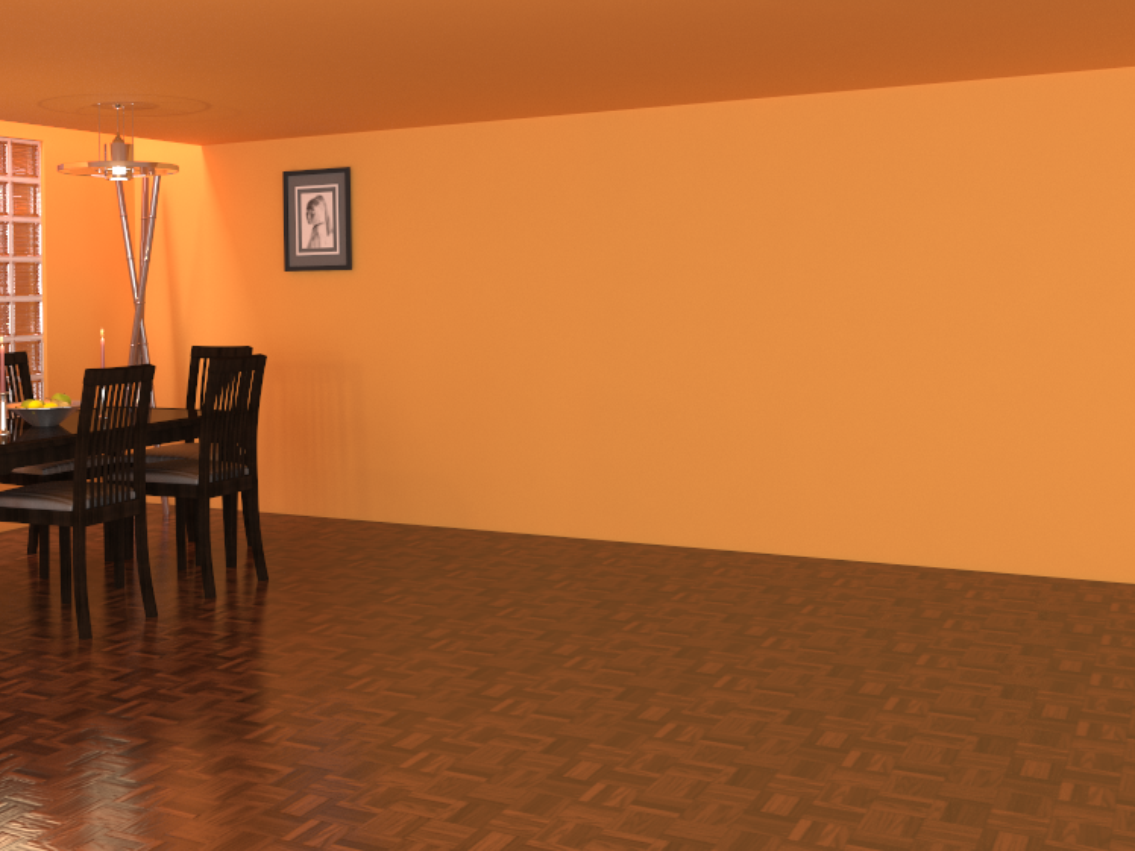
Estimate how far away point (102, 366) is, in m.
4.84
